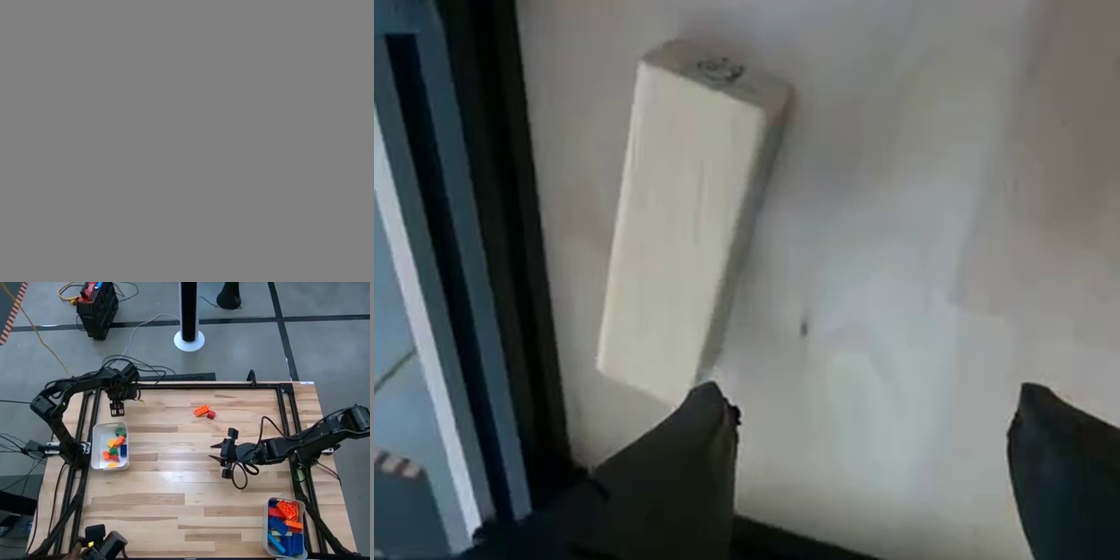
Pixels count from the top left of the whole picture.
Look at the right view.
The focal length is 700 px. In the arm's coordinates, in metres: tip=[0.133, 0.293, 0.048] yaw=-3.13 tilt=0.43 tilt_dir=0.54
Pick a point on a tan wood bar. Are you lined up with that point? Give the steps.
Tan wood bar: pixel (689, 214)
Going straight down, the gripper lands at: (928, 297)
Error right in the image: about -0.043 m
Error up in the image: about 0.019 m
Image right, in the arm's axes = (cos(yaw), sin(yaw)) = (cos(-3.13), sin(-3.13)) = (-1.000, -0.012)
Image up, in the arm's axes = (-sin(yaw), cos(yaw)) = (0.012, -1.000)
Move = error right * image right + error up * image up = -0.043 * (-1.000, -0.012) + 0.019 * (0.012, -1.000) = (0.043, -0.018) m
Goal = tip + move = (0.133, 0.293) + (0.043, -0.018) = (0.176, 0.275) m
Length of the move = sqrt(0.043^2 + (-0.018)^2) = 0.047 m
Lined up (within 0.02 m)? 0.047 >= 0.02, so no
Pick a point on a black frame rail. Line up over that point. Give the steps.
Black frame rail: pixel (469, 233)
Going straight down, the gripper lands at: (928, 297)
Error right in the image: about -0.091 m
Error up in the image: about 0.011 m
Image right, in the arm's axes = (cos(yaw), sin(yaw)) = (cos(-3.13), sin(-3.13)) = (-1.000, -0.012)
Image up, in the arm's axes = (-sin(yaw), cos(yaw)) = (0.012, -1.000)
Move = error right * image right + error up * image up = -0.091 * (-1.000, -0.012) + 0.011 * (0.012, -1.000) = (0.091, -0.010) m
Goal = tip + move = (0.133, 0.293) + (0.091, -0.010) = (0.224, 0.283) m
Length of the move = sqrt(0.091^2 + (-0.010)^2) = 0.092 m
Lined up before the move (within 0.02 m)? 0.092 >= 0.02, so no
